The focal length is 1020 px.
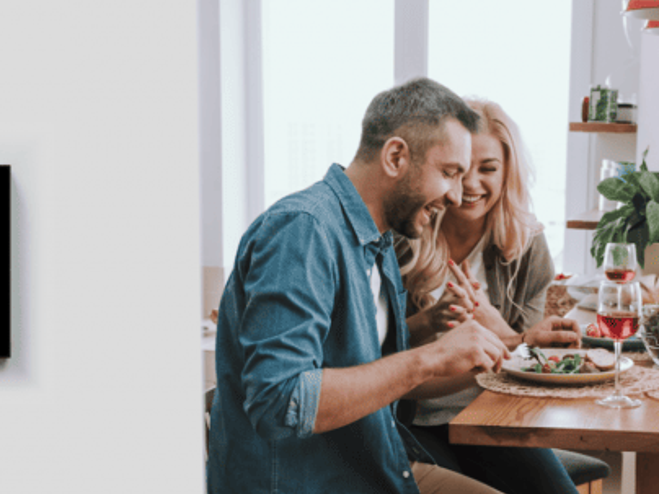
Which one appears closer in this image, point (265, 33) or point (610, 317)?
point (610, 317)

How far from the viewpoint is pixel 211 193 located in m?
4.29

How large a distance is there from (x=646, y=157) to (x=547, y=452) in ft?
3.14

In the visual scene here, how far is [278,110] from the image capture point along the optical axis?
4.40 metres

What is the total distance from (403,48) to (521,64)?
1.59 ft

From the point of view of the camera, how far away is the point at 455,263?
2500mm

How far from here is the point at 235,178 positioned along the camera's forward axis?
4383 mm

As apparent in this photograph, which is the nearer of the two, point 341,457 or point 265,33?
point 341,457

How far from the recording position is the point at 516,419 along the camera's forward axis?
59.6 inches

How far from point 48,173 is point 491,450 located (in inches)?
74.5

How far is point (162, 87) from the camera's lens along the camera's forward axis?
1.59ft

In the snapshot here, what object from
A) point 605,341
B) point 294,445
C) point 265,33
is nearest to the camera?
point 294,445

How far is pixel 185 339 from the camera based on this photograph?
0.49 meters

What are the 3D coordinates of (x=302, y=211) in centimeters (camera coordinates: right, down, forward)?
(-4, -5, 154)

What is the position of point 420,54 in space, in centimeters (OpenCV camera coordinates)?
(37, -77, 415)

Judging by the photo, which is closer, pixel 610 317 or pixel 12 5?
pixel 12 5

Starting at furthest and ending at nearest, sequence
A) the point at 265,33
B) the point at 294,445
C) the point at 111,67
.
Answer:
the point at 265,33 > the point at 294,445 > the point at 111,67

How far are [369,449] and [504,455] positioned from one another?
74 cm

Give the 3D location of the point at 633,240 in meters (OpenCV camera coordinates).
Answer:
(0.77, -0.02, 2.52)

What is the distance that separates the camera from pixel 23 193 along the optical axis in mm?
489

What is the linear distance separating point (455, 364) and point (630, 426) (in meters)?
0.28

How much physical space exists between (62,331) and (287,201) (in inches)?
43.3

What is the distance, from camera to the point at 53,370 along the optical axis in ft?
1.62
